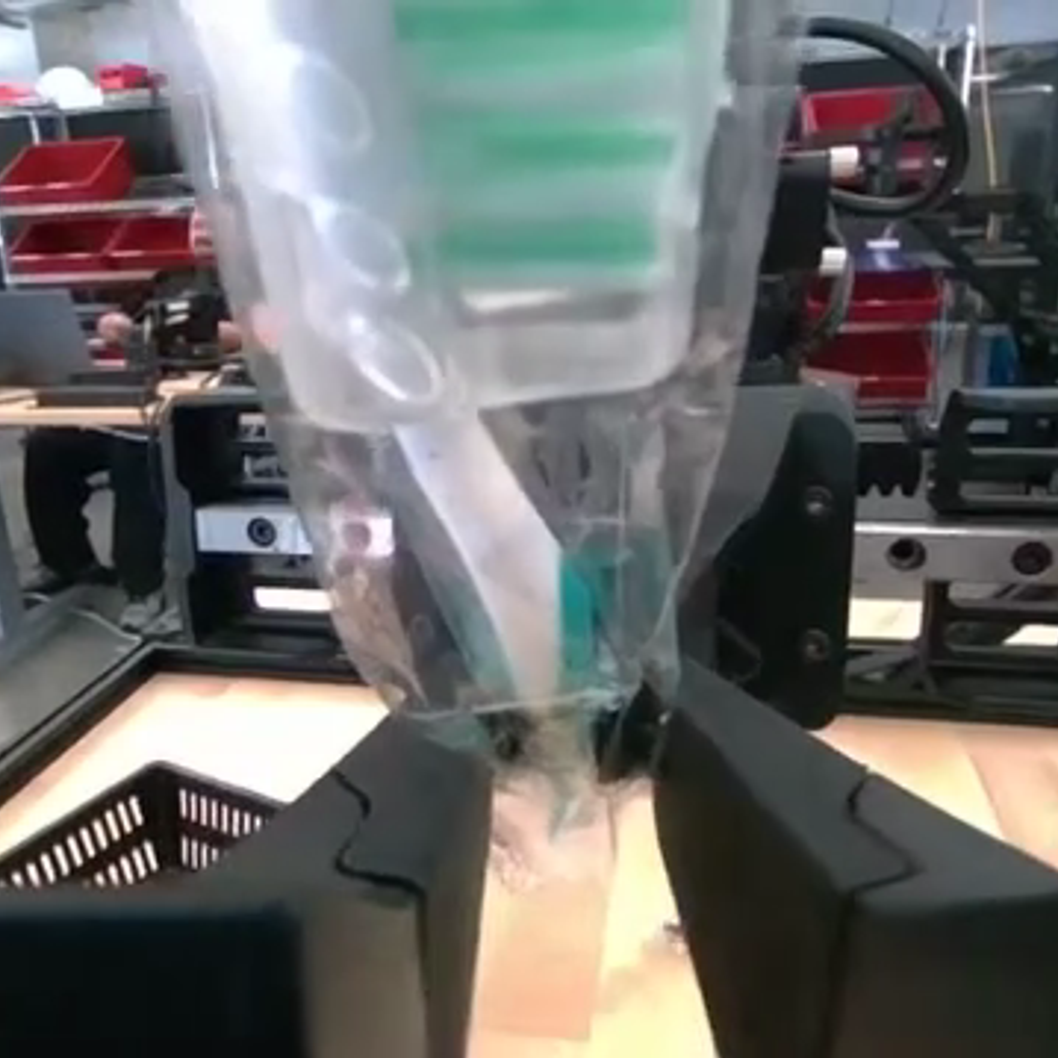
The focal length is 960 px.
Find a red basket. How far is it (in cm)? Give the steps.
Position in the image: (75, 172)
Edge pixels: (0, 175), (129, 168)
Size in pixels = sqrt((129 - 0)**2 + (175 - 168)**2) = 129 px
Real size ~ 60.6 cm
Distance from the camera = focal length * real size / size in pixels = 960 * 60.6 / 129 = 451.0 cm
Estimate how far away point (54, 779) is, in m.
0.549
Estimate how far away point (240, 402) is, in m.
0.184
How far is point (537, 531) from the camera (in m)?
0.076
